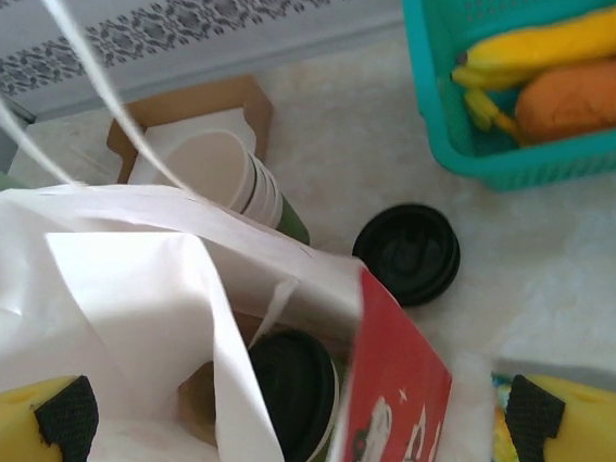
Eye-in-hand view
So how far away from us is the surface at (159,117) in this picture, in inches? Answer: 23.1
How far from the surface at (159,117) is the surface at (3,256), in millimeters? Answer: 407
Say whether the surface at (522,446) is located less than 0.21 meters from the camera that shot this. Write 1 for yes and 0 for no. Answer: 1
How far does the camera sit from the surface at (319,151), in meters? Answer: 0.483
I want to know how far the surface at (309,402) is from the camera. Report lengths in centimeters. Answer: 24.4
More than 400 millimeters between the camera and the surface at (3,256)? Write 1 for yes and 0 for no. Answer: 0
